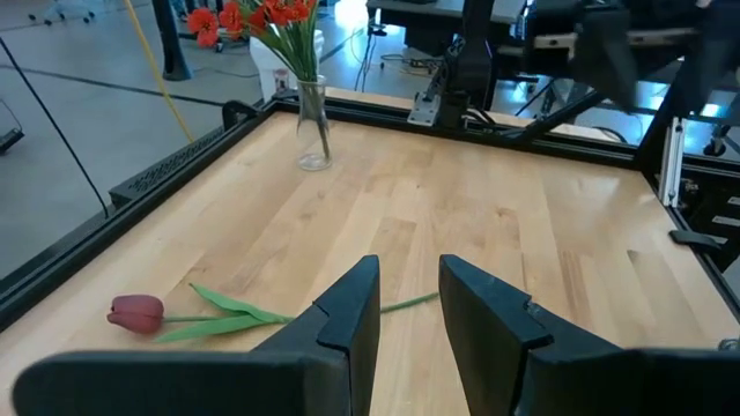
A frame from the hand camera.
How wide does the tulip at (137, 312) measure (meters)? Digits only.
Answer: 0.034
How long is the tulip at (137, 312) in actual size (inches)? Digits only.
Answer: 1.9
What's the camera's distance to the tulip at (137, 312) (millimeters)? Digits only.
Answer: 352
